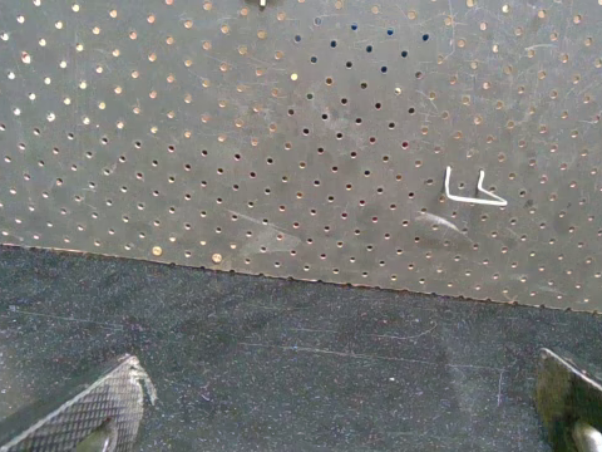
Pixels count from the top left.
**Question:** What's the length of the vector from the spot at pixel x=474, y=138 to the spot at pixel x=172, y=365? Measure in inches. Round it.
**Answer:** 11

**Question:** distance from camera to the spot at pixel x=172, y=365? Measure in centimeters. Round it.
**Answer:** 28

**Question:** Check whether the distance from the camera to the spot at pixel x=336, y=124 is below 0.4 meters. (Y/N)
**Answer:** Y

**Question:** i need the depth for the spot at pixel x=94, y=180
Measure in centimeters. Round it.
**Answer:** 35

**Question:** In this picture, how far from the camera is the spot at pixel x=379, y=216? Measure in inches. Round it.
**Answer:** 14

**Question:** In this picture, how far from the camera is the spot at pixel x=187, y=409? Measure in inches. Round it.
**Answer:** 10

